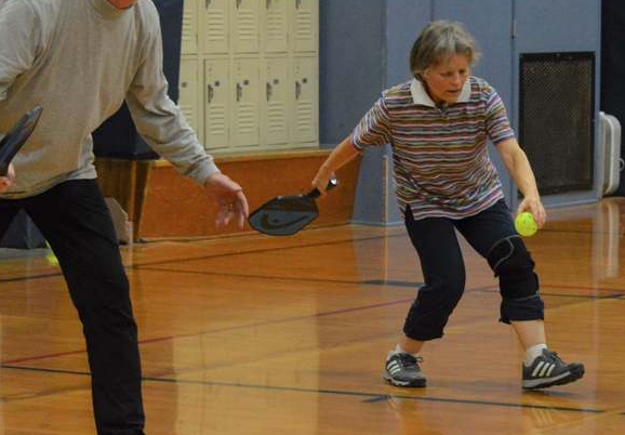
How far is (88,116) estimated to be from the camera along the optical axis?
233 inches

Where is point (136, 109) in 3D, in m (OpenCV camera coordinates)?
(-0.52, -0.32, 6.15)

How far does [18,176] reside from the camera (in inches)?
232

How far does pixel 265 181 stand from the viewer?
44.9 ft

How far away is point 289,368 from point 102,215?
253cm

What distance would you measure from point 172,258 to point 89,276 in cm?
641

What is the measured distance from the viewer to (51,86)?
5.86m

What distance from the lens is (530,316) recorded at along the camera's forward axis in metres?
7.82

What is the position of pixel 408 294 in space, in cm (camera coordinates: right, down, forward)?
(49, 40, 1071)

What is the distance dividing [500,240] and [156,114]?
6.68ft

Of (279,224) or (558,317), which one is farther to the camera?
(558,317)

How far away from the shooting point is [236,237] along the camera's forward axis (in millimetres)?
13509

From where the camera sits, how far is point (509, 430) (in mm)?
7078

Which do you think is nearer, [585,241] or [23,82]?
[23,82]

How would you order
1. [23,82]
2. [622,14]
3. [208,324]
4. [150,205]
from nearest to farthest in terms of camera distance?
[23,82] < [208,324] < [150,205] < [622,14]

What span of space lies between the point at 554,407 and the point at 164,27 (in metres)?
5.97

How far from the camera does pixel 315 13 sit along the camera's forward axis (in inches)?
568

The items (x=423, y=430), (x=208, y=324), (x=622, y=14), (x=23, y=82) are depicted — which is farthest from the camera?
(x=622, y=14)

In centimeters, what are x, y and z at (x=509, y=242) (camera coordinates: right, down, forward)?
(73, 9, 774)

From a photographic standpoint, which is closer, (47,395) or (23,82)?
(23,82)

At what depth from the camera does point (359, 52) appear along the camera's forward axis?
14.3 metres

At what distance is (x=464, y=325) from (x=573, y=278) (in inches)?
74.6

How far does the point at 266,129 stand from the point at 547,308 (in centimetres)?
435
